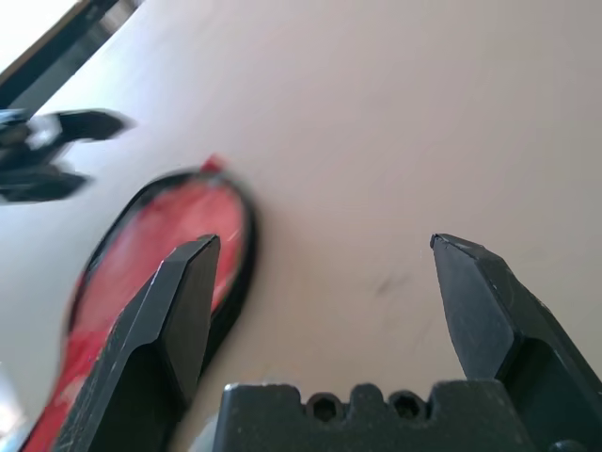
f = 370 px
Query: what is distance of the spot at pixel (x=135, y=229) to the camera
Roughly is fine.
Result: Close to 35 cm.
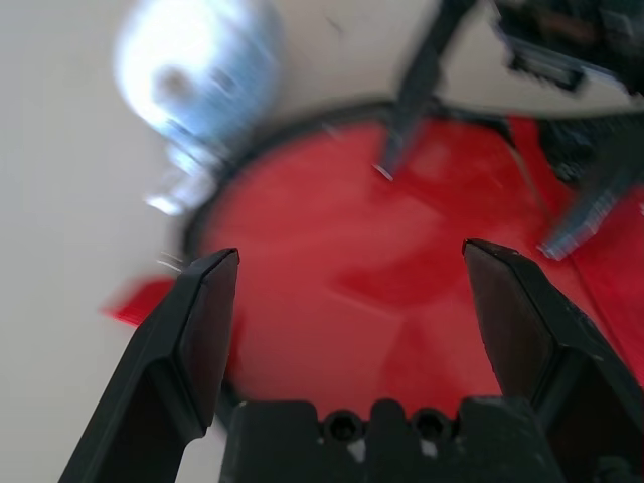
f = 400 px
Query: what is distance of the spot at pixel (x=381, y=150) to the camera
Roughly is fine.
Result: Close to 20 cm.
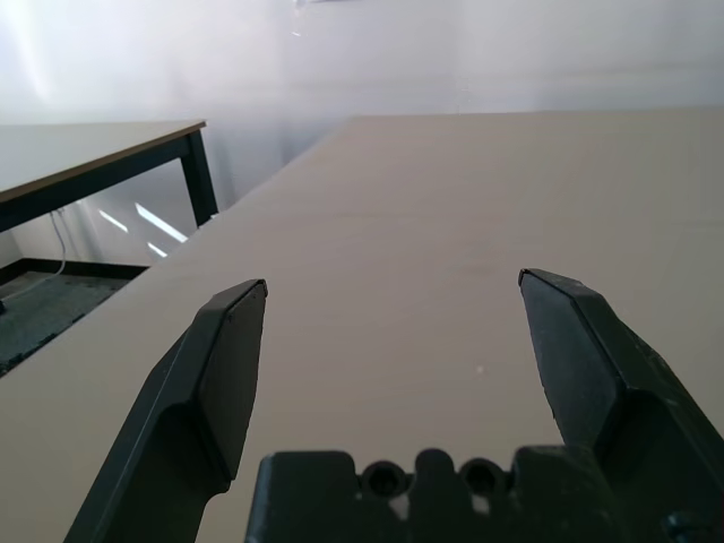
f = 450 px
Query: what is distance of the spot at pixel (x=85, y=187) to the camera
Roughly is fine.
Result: Close to 91 cm.
